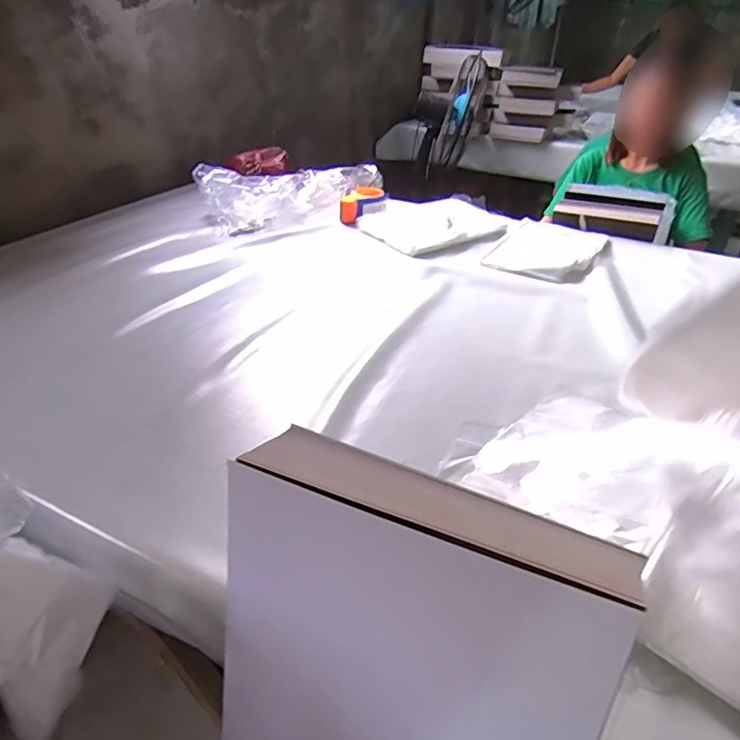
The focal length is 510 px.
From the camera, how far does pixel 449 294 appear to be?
997mm

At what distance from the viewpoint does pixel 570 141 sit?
2.354 meters

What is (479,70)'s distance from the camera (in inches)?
77.71

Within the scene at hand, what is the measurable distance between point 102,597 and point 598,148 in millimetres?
1781

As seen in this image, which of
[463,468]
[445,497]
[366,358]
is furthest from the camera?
[366,358]

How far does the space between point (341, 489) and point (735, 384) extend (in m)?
0.399

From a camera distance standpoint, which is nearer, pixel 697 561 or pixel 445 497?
pixel 445 497

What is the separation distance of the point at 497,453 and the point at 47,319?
2.800 feet

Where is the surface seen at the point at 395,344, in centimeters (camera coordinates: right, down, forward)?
(4.3, -4.2, 85.3)

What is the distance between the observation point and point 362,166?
137.5cm

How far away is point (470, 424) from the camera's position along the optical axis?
27.03 inches

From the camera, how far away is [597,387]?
0.784 metres

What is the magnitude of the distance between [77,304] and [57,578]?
0.749 metres

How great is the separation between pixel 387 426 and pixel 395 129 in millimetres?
2212

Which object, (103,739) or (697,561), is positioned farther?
(103,739)

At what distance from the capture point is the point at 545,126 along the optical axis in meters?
2.243

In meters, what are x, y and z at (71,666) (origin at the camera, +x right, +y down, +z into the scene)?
(-0.231, 0.230, 0.394)

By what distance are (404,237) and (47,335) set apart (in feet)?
2.558

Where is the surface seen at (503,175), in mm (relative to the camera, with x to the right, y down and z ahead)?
(670, -977, 2552)

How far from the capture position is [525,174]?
8.325ft

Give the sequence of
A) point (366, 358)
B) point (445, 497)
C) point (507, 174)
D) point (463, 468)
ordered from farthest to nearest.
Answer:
point (507, 174) > point (366, 358) > point (463, 468) > point (445, 497)

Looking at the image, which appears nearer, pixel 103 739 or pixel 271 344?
pixel 271 344

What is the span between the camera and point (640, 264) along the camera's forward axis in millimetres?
1222
